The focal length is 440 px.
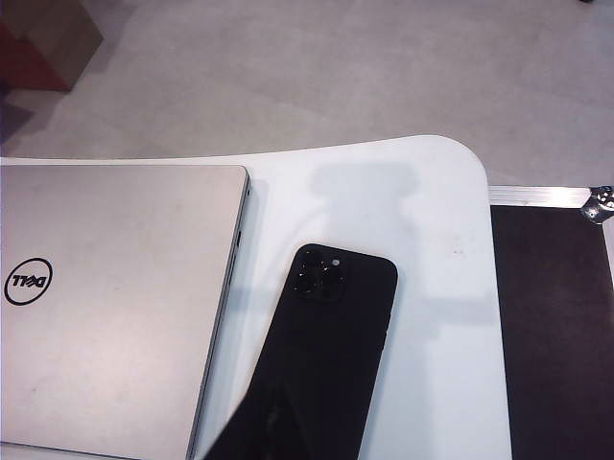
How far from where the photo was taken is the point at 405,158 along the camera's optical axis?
37.9 centimetres

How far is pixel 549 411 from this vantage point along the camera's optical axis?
0.428m

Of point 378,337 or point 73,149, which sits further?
point 73,149

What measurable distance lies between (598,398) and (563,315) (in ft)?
0.279

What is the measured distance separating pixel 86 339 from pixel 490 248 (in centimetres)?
30.5

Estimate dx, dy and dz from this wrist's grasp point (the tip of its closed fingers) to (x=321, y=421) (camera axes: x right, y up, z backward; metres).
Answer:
(0.015, -0.085, -0.182)

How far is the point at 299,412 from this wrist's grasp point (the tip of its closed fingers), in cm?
20.3

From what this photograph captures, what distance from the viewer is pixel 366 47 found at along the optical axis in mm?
1449

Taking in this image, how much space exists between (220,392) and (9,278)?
0.202m

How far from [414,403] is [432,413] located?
0.039ft

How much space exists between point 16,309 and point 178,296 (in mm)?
131

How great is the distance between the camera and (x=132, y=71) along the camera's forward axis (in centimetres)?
156.3

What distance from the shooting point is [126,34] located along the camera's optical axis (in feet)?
5.498

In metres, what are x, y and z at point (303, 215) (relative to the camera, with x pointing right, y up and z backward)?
(-0.008, 0.011, -0.367)

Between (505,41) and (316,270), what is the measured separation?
53.17 inches

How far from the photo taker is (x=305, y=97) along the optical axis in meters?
1.382

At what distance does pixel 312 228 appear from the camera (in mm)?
360

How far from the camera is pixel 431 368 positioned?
294mm

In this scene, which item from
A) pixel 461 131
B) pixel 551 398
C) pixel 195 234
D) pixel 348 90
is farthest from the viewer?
pixel 348 90

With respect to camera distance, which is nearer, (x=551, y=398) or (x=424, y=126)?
(x=551, y=398)

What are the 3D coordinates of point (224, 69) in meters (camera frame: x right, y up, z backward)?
(-0.303, 0.545, -1.498)

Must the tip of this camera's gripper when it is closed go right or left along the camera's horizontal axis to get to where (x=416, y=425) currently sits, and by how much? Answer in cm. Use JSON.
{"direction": "right", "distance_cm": 7.5}

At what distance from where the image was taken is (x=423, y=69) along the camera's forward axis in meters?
1.363

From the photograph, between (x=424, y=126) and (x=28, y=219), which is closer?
(x=28, y=219)

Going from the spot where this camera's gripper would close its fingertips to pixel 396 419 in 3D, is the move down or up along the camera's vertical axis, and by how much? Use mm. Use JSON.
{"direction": "down", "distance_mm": 86}

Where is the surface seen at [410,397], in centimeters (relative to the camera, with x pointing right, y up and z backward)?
(6.4, -11.1, -28.8)

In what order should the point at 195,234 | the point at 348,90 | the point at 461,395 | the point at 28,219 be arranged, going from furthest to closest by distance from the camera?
the point at 348,90, the point at 28,219, the point at 195,234, the point at 461,395
